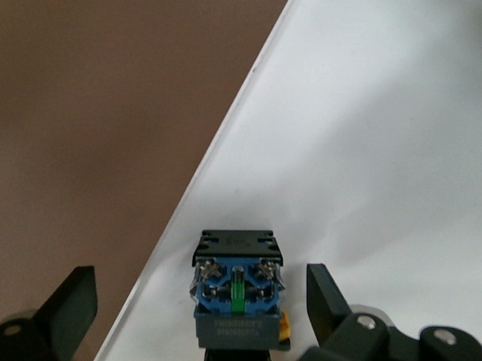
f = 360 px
**Question:** Is the target, the button located at (236, 288), left or right of where the fingers are?
**Answer:** right

**Question:** Estimate the distance from the camera to the button located at (236, 288). Roughly is fine. Say it as you would aloud.
**Answer:** fifteen centimetres

